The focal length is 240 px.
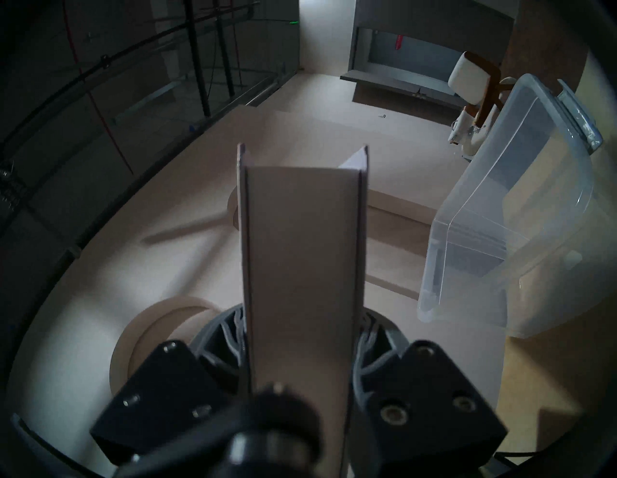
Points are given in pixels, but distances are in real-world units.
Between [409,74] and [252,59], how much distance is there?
317.4 centimetres

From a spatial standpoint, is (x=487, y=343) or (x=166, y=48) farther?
(x=166, y=48)

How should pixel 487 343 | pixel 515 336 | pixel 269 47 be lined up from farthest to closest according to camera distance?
pixel 269 47 → pixel 487 343 → pixel 515 336

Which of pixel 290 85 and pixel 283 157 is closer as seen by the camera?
pixel 283 157

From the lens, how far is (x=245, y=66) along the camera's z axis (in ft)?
12.82

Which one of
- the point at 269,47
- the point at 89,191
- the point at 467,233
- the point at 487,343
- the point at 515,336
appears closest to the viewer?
the point at 515,336

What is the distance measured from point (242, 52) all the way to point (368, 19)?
7.528ft

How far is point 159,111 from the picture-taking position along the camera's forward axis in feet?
8.51

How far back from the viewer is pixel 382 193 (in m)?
1.87

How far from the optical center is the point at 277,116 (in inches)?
99.44

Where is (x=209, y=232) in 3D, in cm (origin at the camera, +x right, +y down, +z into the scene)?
(-67.3, -3.4, 162.5)

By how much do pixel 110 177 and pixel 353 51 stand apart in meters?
3.67

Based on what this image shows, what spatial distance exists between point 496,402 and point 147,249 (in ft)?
7.73

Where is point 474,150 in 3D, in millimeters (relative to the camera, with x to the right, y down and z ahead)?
(1661, -855, 2073)

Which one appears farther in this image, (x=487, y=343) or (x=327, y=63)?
(x=327, y=63)

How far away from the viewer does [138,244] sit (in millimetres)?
1560

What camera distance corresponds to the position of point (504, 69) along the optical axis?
2232 mm

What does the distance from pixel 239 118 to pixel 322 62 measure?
2.13m

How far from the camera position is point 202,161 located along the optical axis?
207.6 centimetres

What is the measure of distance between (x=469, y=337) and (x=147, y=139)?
363.5cm

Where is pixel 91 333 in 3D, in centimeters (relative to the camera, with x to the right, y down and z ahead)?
(-129.9, 58.6, 118.7)

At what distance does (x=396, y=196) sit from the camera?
1855 millimetres

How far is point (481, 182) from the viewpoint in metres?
0.44
